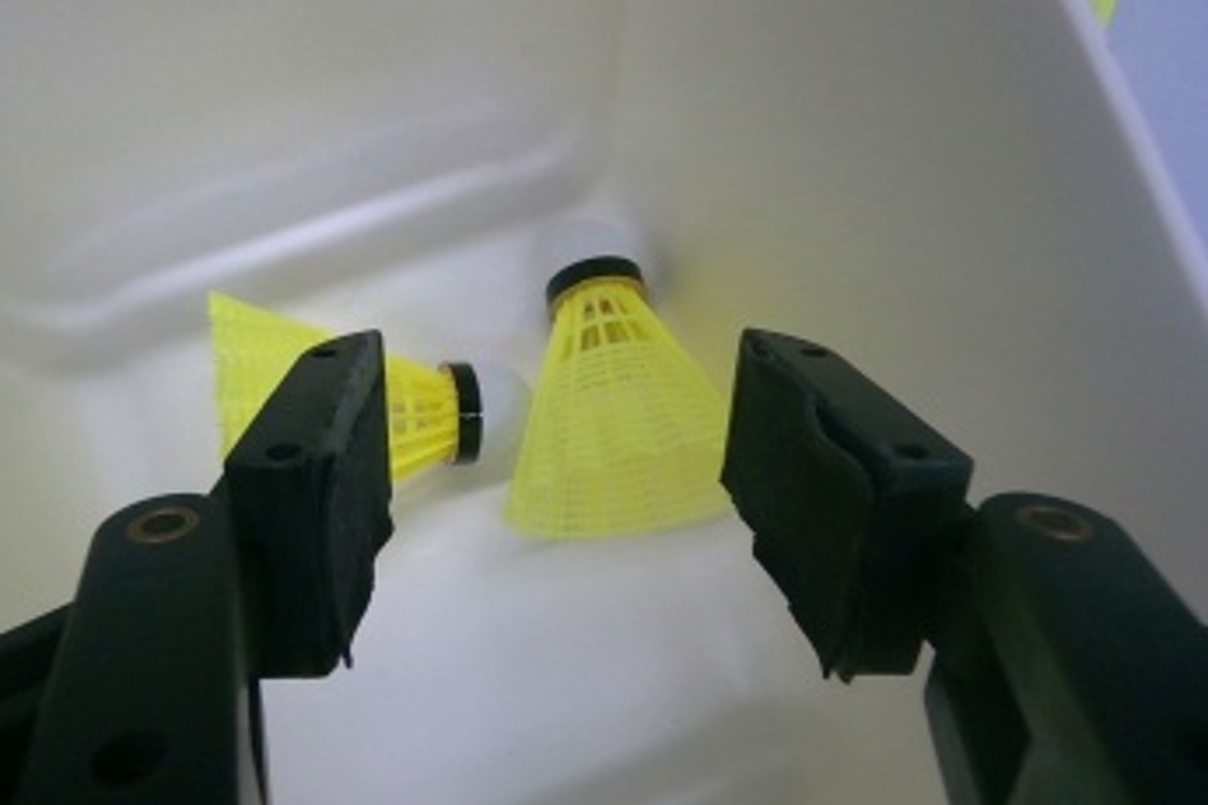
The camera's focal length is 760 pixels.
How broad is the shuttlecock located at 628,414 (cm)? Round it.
roughly 4 centimetres
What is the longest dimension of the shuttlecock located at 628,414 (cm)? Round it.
roughly 7 centimetres
